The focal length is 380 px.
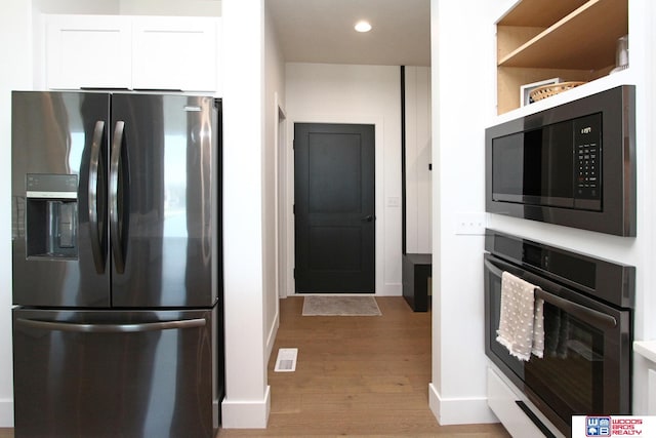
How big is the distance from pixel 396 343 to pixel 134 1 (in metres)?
3.23

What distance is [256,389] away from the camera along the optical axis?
1.97m

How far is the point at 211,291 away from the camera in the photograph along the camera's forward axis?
5.93ft

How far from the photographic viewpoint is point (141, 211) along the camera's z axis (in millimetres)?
1748

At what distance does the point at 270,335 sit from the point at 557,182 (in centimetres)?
225

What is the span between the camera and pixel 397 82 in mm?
4410

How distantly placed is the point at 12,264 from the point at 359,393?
1.95 meters

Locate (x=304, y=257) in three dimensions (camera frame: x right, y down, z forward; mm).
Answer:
(-273, 461, 4484)

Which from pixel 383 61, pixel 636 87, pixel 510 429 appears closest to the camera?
pixel 636 87

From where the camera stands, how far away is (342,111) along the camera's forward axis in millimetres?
4387

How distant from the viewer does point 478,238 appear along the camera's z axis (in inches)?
77.2

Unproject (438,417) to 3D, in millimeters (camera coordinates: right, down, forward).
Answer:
(589, 1063, 2025)

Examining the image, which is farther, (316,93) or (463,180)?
(316,93)

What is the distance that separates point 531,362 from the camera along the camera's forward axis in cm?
154

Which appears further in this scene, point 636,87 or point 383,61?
point 383,61

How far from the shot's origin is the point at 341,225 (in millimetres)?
4488

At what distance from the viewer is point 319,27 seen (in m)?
3.32

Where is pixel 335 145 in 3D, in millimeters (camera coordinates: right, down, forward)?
(90, -865, 4441)

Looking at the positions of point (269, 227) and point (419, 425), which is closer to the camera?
point (419, 425)

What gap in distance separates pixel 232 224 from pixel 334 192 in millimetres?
2638

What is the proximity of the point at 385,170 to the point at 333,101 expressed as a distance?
1.01 metres

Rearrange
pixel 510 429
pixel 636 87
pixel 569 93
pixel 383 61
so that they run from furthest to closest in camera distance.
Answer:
1. pixel 383 61
2. pixel 510 429
3. pixel 569 93
4. pixel 636 87

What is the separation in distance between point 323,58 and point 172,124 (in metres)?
2.83
